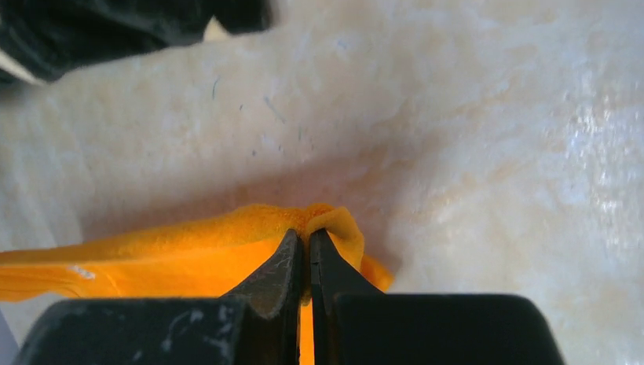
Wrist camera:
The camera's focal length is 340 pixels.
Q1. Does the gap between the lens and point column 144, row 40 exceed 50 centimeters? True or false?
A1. False.

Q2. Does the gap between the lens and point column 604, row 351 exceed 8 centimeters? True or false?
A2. True.

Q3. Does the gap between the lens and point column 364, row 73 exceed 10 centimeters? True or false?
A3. True.

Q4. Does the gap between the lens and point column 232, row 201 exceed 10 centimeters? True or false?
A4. True.

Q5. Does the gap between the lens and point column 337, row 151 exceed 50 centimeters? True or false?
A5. False.

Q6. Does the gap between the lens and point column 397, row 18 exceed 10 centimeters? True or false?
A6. True.

